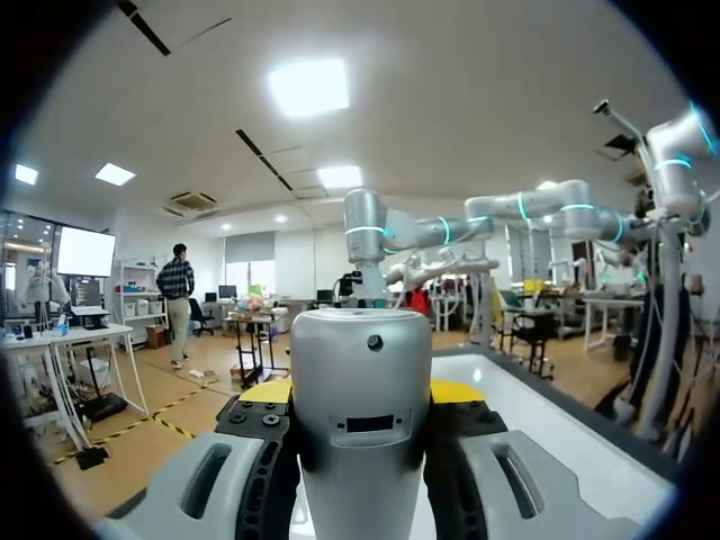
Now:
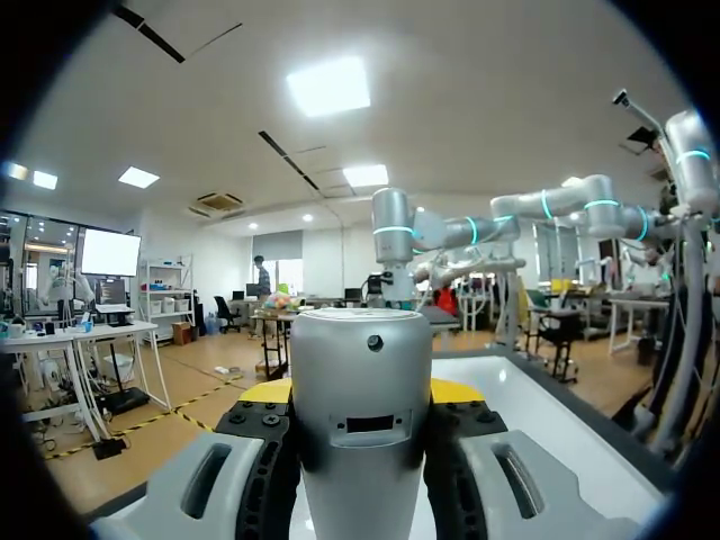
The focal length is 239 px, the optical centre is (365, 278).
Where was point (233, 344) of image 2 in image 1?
[207, 347]
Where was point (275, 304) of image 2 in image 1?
[248, 306]
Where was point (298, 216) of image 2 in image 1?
[271, 217]
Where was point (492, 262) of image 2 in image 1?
[465, 263]
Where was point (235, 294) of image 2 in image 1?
[208, 295]
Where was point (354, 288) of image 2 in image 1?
[327, 290]
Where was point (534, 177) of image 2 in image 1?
[509, 180]
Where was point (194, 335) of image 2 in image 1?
[167, 338]
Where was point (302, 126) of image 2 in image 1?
[279, 125]
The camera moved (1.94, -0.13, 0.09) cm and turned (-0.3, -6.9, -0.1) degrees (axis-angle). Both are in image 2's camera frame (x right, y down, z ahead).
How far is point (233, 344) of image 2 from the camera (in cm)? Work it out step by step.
Same point in image 1: (207, 347)
Lens distortion: too large to triangulate
Depth by eye ≈ 367.5 cm
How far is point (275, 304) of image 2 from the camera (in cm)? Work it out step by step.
Same point in image 1: (248, 306)
Lens distortion: too large to triangulate
Depth by eye ≈ 225.5 cm
